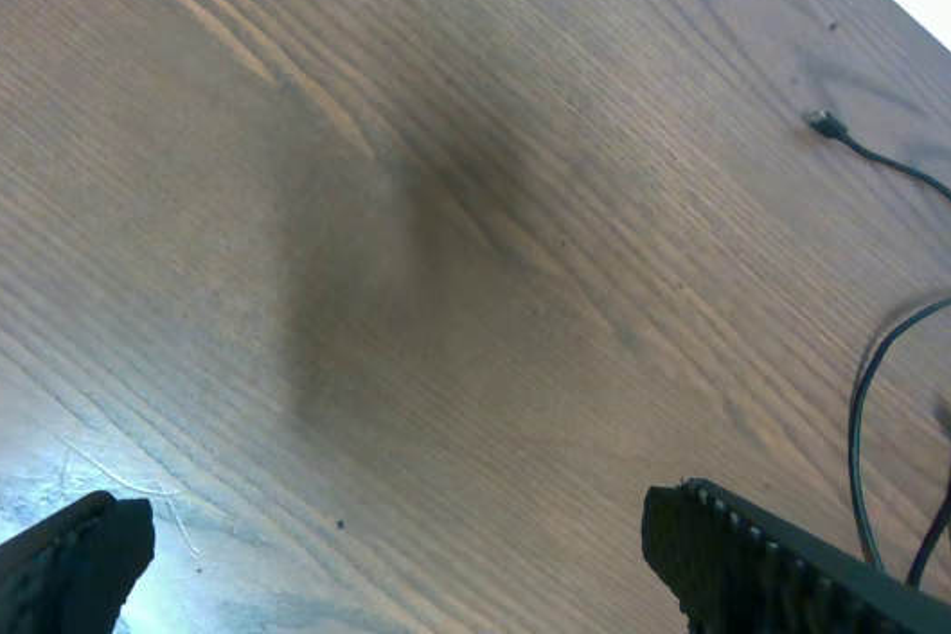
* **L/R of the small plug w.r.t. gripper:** Right.
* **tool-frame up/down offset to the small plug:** Up by 18 millimetres.
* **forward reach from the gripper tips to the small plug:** 325 millimetres.
